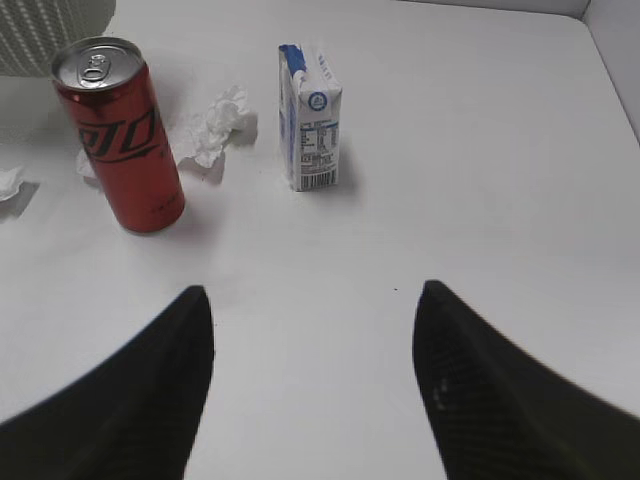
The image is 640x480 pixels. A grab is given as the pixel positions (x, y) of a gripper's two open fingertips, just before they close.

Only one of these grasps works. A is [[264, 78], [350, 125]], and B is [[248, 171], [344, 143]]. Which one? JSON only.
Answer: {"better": "A", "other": "misses"}

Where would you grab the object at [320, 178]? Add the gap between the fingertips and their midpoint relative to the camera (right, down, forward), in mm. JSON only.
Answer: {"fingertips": [[259, 108], [356, 93]], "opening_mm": 78, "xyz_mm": [-10, -94, 384]}

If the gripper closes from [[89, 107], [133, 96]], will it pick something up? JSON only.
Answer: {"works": false, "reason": "too_narrow"}

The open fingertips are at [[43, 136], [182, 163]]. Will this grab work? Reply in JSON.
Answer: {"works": false, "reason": "slips"}

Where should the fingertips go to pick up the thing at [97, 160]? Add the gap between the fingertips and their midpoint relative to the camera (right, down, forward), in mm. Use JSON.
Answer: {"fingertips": [[49, 117], [169, 87]], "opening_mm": 76, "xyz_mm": [-136, -78, 319]}

